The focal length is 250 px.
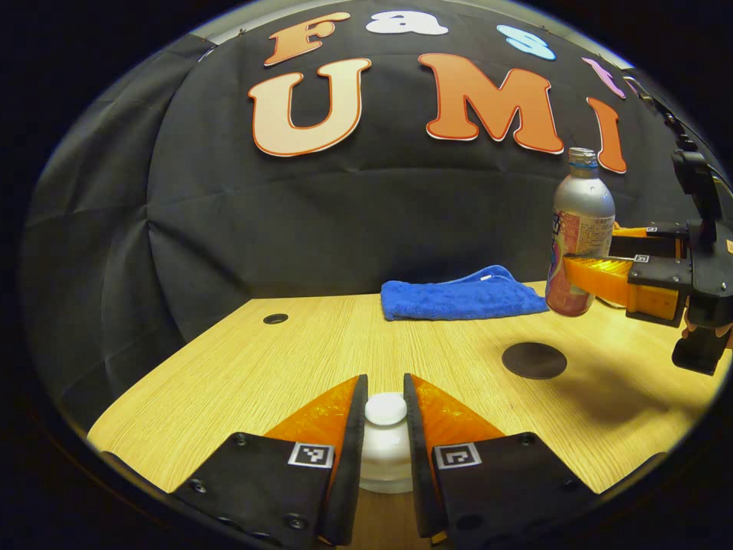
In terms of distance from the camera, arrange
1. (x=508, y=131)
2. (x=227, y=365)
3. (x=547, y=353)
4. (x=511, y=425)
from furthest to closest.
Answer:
1. (x=508, y=131)
2. (x=227, y=365)
3. (x=547, y=353)
4. (x=511, y=425)

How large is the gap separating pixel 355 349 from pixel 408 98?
2.010 feet

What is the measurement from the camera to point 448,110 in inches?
16.19

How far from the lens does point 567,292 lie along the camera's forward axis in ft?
0.622

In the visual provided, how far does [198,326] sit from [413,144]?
81.4 centimetres

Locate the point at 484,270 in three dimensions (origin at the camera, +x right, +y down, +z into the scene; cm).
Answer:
(30.1, -1.4, 57.3)

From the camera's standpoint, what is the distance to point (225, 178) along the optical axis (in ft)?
1.665

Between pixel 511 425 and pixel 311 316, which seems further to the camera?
pixel 311 316

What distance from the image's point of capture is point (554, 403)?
0.171m

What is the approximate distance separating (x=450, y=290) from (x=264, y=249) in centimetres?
46.7

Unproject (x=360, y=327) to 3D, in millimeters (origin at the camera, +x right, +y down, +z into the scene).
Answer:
(-13, 115, 463)

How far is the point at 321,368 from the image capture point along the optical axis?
0.328m

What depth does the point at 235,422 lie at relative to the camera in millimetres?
198

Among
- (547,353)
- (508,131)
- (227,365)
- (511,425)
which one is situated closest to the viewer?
(511,425)

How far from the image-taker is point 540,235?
1.717 ft

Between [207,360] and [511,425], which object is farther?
[207,360]

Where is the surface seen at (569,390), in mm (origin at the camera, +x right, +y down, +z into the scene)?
(237, 155, 180)

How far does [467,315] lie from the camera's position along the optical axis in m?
0.434

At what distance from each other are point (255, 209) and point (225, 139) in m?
0.254

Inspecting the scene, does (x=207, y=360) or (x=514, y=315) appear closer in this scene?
(x=207, y=360)

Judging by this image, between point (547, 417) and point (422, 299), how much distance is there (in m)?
0.363

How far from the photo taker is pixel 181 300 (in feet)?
1.870

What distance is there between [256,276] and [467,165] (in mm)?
616
